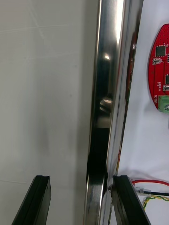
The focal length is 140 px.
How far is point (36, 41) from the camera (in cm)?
9.7
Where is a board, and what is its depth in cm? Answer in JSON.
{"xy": [160, 70], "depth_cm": 8.9}
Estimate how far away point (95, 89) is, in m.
0.07
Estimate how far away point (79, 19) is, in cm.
9.0
